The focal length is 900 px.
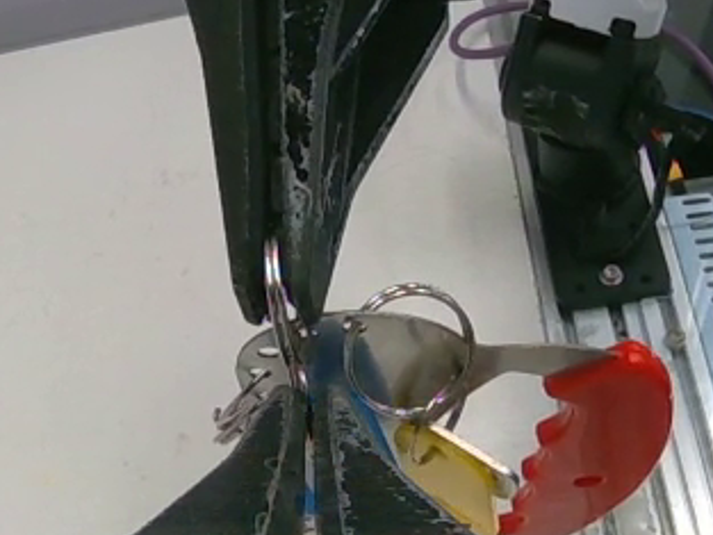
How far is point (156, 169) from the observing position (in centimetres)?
69.2

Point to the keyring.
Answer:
(408, 338)

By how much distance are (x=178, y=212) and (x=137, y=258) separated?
0.152 feet

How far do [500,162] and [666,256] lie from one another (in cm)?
13.1

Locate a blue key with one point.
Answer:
(367,420)

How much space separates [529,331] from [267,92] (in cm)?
44.9

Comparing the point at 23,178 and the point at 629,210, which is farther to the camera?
the point at 23,178

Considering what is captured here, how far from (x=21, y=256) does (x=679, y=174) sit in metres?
0.480

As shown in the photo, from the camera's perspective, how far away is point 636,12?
0.470 m

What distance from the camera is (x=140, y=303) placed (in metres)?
0.627

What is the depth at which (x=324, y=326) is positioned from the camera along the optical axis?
14.9 cm

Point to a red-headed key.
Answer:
(595, 442)

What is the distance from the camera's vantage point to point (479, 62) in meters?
0.687

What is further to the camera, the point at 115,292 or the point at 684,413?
the point at 115,292

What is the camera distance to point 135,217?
671 millimetres

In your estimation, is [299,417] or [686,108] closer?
[299,417]

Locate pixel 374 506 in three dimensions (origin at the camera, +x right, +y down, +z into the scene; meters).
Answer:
(0.002, 0.025, 0.093)

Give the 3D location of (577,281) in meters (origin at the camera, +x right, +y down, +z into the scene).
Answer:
(0.138, 0.009, 0.568)

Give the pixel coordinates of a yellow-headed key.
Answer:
[465,474]

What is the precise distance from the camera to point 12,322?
641 mm

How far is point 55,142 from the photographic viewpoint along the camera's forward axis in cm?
73.0
